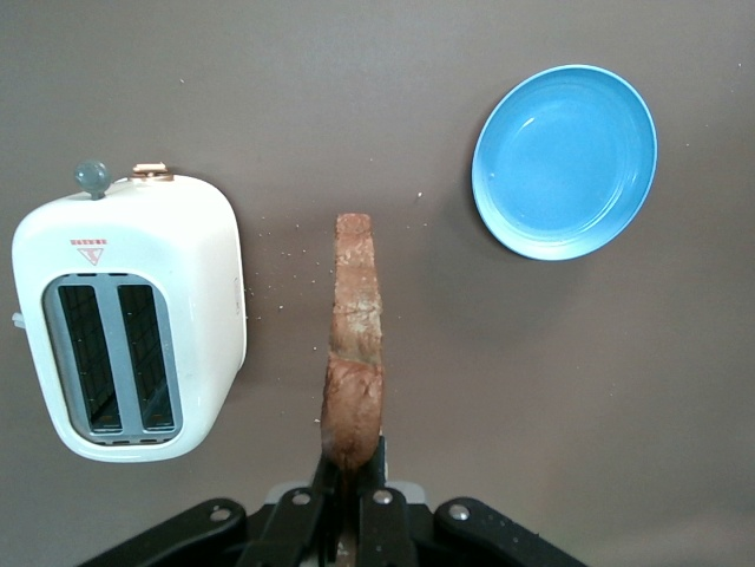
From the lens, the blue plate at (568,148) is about 486 mm away.
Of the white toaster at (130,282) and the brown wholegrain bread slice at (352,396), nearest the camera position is the brown wholegrain bread slice.
